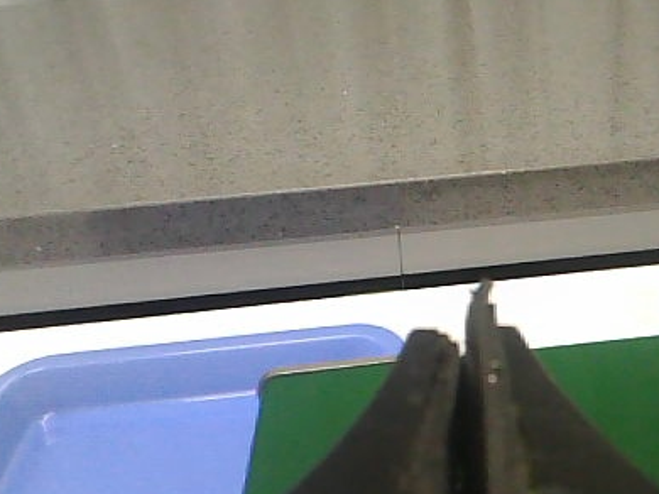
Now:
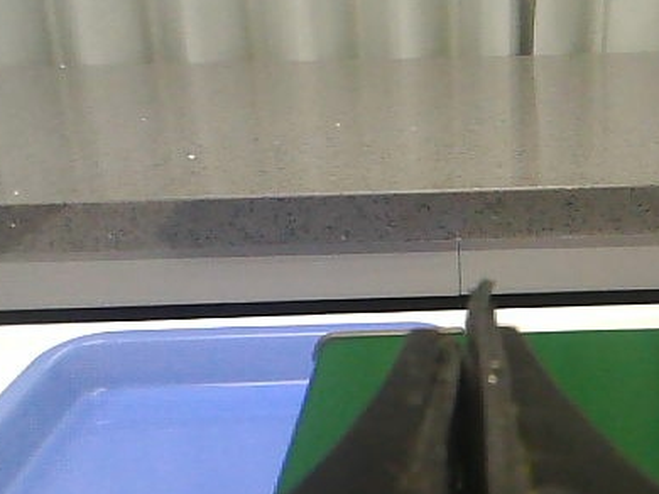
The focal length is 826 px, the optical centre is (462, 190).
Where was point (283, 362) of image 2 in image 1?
[232, 375]
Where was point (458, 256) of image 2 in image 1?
[398, 240]
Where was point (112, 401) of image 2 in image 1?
[63, 429]
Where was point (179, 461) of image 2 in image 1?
out of view
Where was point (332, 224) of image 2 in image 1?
[267, 222]
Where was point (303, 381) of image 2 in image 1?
[252, 392]
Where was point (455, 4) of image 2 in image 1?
out of view
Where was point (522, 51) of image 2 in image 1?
out of view
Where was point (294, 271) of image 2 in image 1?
[234, 267]
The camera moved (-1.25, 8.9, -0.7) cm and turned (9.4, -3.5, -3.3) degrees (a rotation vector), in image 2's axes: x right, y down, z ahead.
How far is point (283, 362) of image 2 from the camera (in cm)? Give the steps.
Match in image 1: (232, 375)
Lens distortion: small
Corrected for the turn = (232, 375) rotated by (-9.4, 3.5, 3.3) degrees = (261, 507)
Parallax in y = 507 - 362 = 145 px
Pixels from centre = 507 - 190 = 317 px
Depth = (focal length * move down - pixels from centre * move ahead) / parallax = (826 * 8.9 - 317 * (-0.7)) / 145 = (7351.4 - (-221.9)) / 145 = 7573.3 / 145 = 52.2 cm
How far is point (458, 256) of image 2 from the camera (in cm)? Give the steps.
Match in image 1: (398, 240)
Lens distortion: small
Corrected for the turn = (398, 240) rotated by (-9.4, 3.5, 3.3) degrees = (441, 376)
Parallax in y = 376 - 256 = 120 px
Pixels from centre = 376 - 190 = 186 px
Depth = (focal length * move down - pixels from centre * move ahead) / parallax = (826 * 8.9 - 186 * (-0.7)) / 120 = (7351.4 - (-130.2)) / 120 = 7481.6 / 120 = 62.3 cm
